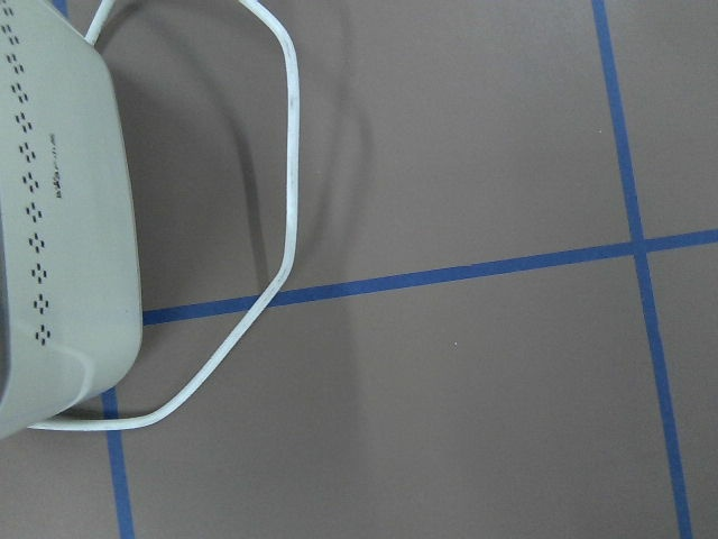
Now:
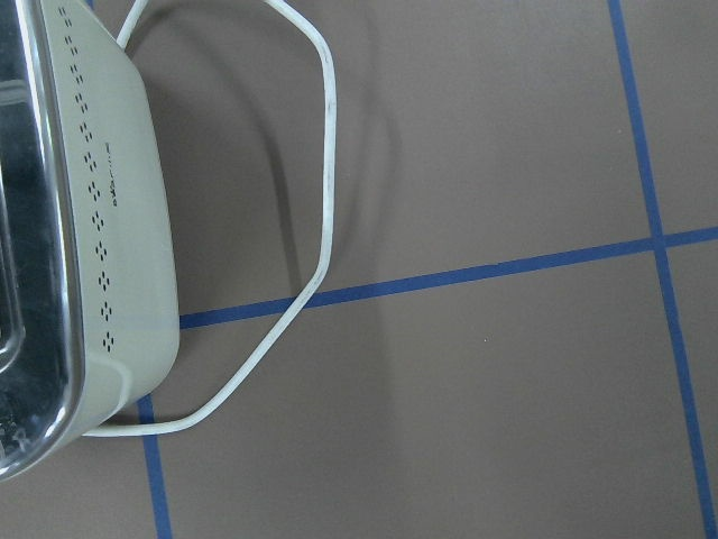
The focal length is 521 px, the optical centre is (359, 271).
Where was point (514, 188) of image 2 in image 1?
[489, 187]
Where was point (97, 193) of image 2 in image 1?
[34, 184]
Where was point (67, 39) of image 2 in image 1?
[6, 29]
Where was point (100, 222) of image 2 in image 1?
[37, 214]
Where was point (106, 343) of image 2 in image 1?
[39, 336]
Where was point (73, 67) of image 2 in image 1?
[11, 57]
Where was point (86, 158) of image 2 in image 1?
[22, 149]
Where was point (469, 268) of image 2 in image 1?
[441, 269]
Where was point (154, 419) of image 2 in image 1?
[118, 414]
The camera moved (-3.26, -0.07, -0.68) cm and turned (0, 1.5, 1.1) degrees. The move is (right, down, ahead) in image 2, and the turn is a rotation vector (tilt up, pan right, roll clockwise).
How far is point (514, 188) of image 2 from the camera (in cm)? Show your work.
In image 1: (489, 187)
Lens distortion: small
With the camera's turn undone = (489, 187) rotated by (0, -1.5, -1.1) degrees = (473, 185)
Parallax in x = 473 - 514 = -41 px
Pixels from centre = 473 - 359 = 114 px
Depth = (focal length · move right - pixels from centre · move ahead) / parallax = (521 · (-3.26) - 114 · (-0.68)) / (-41) = (-1698.46 - (-77.52)) / (-41) = -1620.94 / (-41) = 39.5 cm
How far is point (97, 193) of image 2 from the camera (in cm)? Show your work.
In image 1: (34, 184)
Lens distortion: small
With the camera's turn undone = (34, 184) rotated by (0, -1.5, -1.1) degrees = (13, 189)
Parallax in x = 13 - 97 = -84 px
Pixels from centre = 13 - 359 = -346 px
Depth = (focal length · move right - pixels from centre · move ahead) / parallax = (521 · (-3.26) - (-346) · (-0.68)) / (-84) = (-1698.46 - 235.28) / (-84) = -1933.74 / (-84) = 23.0 cm
